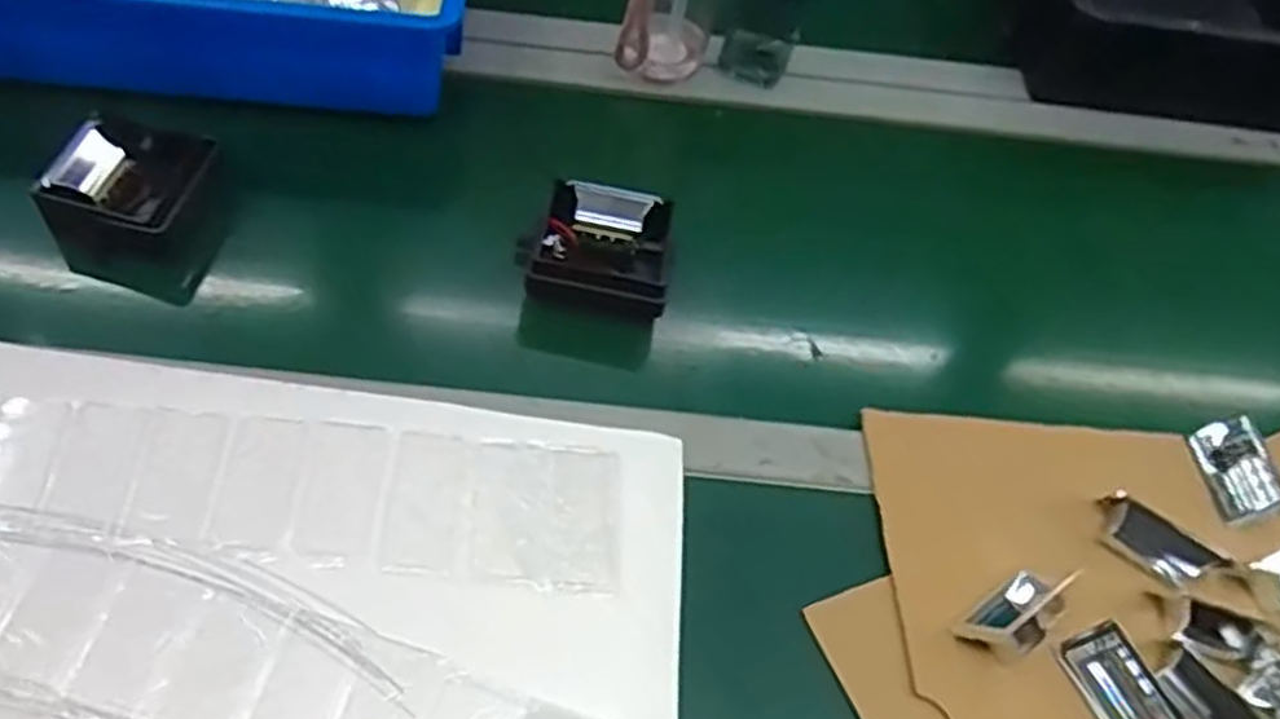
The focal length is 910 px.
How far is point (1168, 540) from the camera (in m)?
0.50
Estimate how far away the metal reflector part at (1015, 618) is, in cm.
47.7
